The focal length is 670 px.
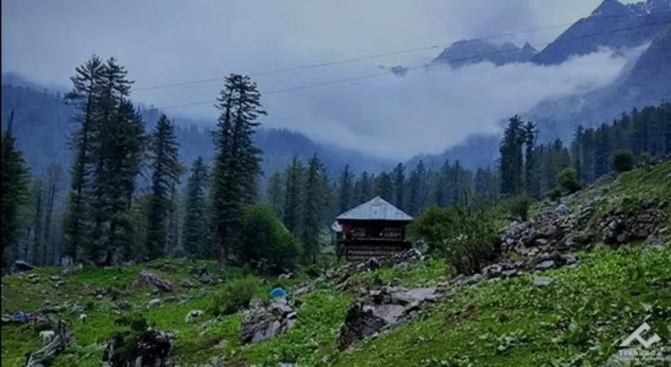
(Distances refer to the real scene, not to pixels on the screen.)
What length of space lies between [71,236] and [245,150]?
15404 millimetres

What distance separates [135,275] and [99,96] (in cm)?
1653

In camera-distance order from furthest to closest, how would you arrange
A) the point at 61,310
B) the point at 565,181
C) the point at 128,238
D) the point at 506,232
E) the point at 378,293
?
the point at 565,181, the point at 128,238, the point at 61,310, the point at 506,232, the point at 378,293

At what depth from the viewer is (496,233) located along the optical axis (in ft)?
68.0

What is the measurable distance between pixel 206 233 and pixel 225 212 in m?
19.7

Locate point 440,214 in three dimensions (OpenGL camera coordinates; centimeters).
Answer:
(527, -154, -3344)

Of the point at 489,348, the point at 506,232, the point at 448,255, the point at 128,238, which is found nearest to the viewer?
the point at 489,348

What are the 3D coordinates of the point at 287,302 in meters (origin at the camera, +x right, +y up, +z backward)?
(-1.44, -3.60, -20.19)

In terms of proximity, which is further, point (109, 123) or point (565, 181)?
point (565, 181)

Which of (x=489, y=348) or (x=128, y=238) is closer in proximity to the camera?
(x=489, y=348)

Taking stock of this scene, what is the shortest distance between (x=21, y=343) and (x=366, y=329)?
1531 centimetres

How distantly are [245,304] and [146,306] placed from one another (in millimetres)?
8930

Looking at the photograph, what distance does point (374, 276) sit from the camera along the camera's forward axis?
24.0 metres

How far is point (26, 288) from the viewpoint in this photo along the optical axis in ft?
112

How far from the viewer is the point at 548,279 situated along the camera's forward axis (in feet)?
40.2

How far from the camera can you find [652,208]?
19.5 metres

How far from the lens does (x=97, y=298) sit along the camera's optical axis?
3388cm

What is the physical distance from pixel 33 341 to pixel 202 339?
8536 millimetres

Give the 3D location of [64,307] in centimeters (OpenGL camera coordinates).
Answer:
(-1242, -568, -3058)

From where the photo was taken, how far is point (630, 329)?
28.3ft

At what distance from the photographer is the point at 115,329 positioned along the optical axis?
77.7 ft

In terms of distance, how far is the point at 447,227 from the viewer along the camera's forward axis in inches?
914
